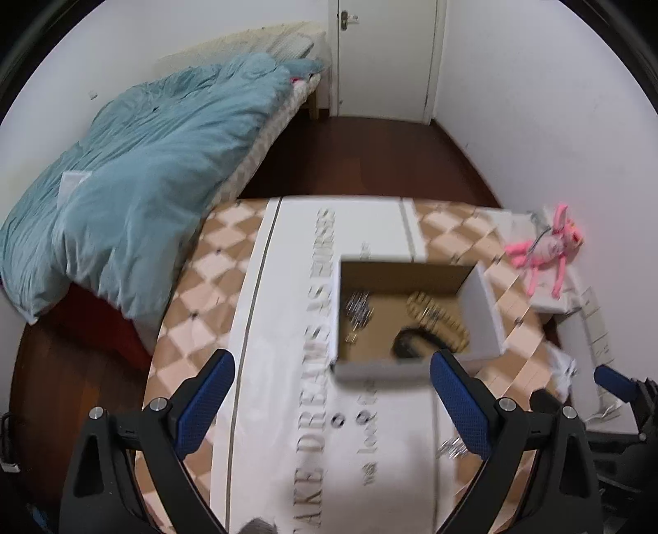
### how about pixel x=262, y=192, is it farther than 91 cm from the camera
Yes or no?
yes

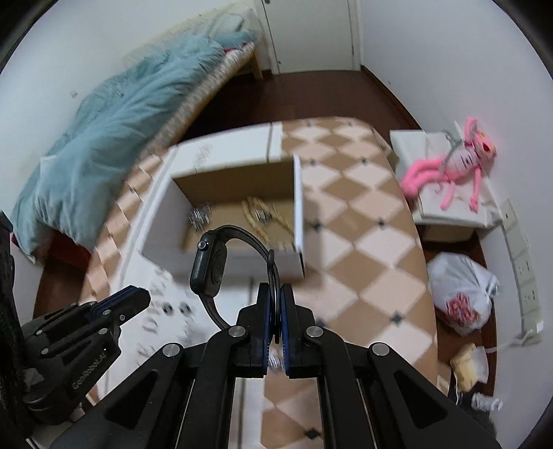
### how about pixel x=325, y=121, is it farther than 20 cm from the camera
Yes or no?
yes

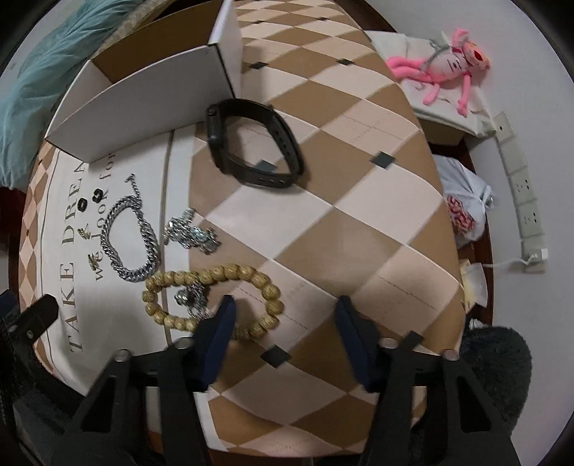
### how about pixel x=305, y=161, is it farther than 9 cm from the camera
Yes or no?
yes

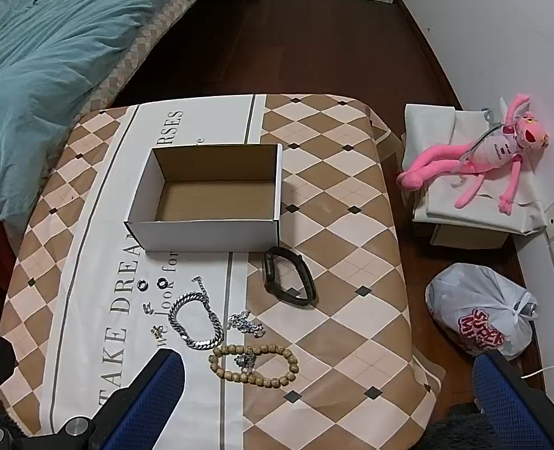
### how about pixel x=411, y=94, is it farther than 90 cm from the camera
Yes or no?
yes

